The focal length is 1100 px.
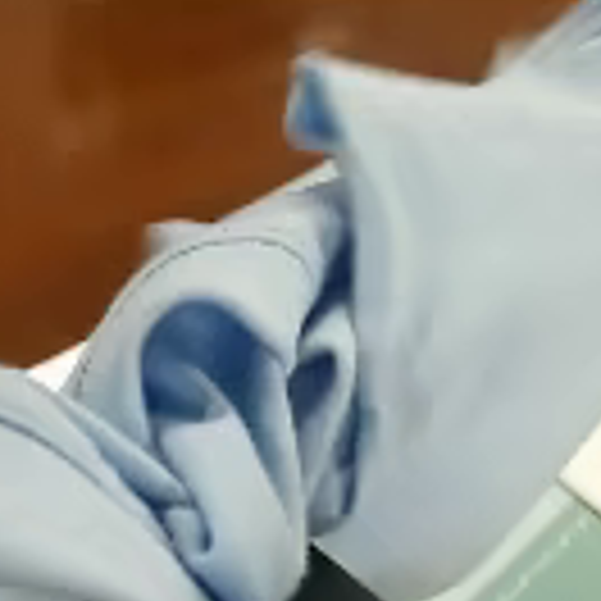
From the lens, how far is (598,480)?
996 millimetres

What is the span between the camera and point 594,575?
0.904 meters

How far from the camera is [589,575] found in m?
0.903

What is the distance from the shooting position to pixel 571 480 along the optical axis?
0.985 m

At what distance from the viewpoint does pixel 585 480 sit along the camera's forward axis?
39.00 inches

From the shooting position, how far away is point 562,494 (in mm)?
967
